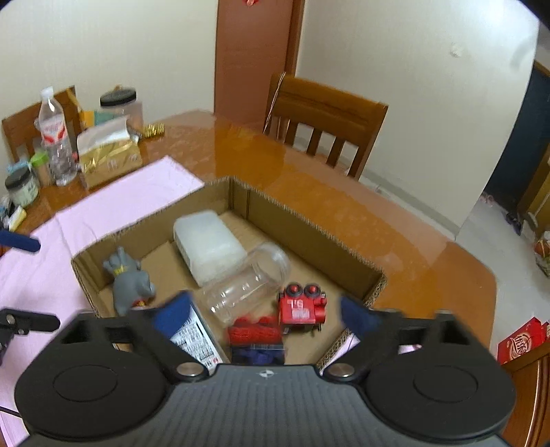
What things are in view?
An open cardboard box holding a grey toy, a clear bottle, a white object and red items sits on a wooden table with chairs, bottles and jars around it, and dark gripper parts are in front.
What depth would a depth sensor at the camera report for the point located at column 206, row 241, in mm?
285 mm
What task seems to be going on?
A gripper seems to be reaching toward a box of mixed items, perhaps to pick one up or put one in.
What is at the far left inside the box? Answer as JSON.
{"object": "grey animal-shaped toy"}
What's the range from the camera to the point located at column 301, row 308, in mm?
255 mm
